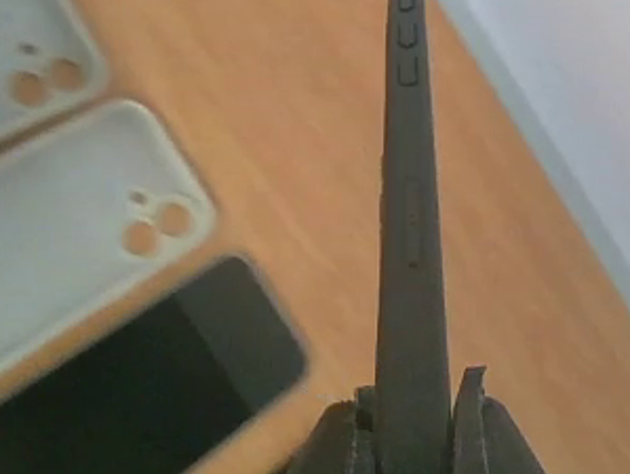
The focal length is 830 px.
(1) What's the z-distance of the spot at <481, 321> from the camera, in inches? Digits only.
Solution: 18.2
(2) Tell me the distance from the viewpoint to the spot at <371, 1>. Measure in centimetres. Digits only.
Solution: 47.5
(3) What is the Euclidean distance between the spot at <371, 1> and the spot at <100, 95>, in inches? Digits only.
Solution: 6.8
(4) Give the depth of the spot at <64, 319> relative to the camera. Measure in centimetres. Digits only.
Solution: 36.0
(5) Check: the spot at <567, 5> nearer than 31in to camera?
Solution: yes
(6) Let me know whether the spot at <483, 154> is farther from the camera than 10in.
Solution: yes
